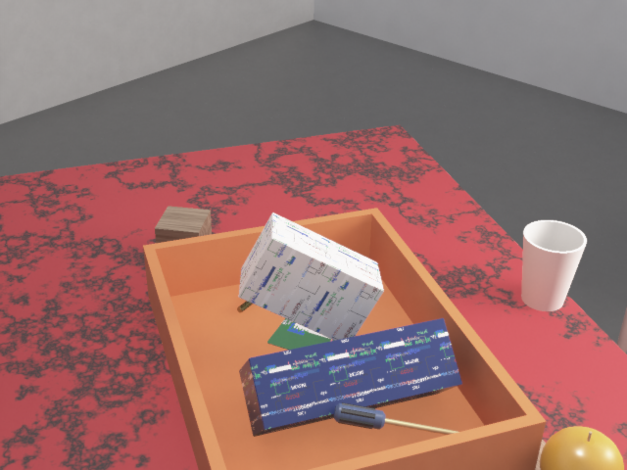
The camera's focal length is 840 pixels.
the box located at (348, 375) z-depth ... 80.6 cm
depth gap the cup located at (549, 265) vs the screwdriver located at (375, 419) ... 20.3 cm
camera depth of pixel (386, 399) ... 80.7 cm
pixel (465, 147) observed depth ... 341.8 cm
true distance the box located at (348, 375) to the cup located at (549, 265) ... 31.3 cm
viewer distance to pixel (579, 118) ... 367.5 cm
